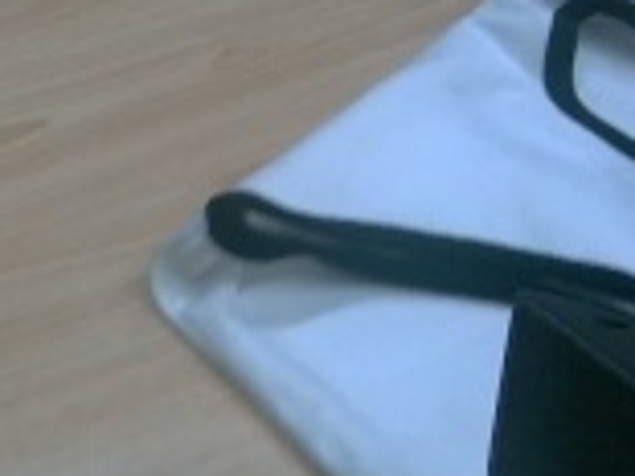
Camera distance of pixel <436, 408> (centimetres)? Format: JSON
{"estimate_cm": 20.8}
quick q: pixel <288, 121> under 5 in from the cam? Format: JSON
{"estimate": false}
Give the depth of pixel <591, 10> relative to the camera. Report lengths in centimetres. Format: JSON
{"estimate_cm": 31.9}
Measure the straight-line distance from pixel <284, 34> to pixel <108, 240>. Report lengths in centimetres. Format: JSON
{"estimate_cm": 12.3}
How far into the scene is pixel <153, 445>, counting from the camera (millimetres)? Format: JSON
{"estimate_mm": 193}
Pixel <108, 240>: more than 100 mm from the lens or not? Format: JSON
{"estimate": true}
